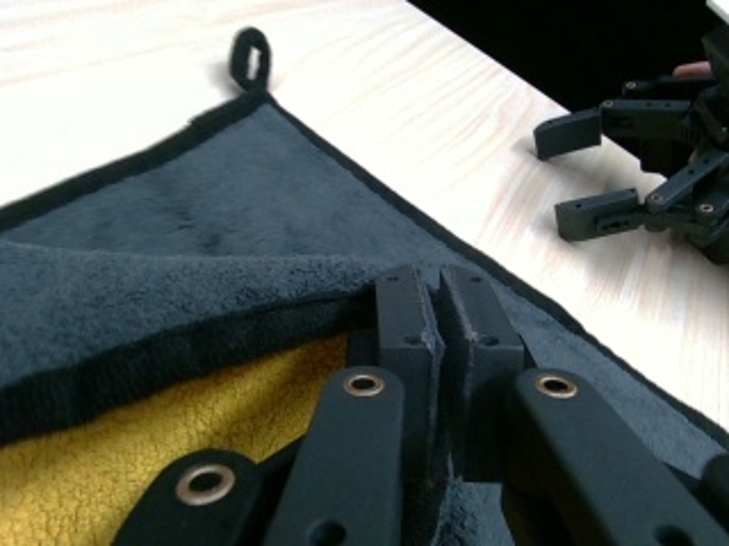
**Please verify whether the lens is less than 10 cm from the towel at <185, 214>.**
No

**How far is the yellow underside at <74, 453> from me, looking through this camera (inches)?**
Estimated at 4.0 in.

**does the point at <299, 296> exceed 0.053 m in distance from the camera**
Yes

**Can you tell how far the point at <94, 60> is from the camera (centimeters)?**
It's about 22.8 cm away.

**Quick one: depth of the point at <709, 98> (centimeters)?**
25.5 cm, roughly.

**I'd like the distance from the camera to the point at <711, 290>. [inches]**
Approximately 11.4 in.

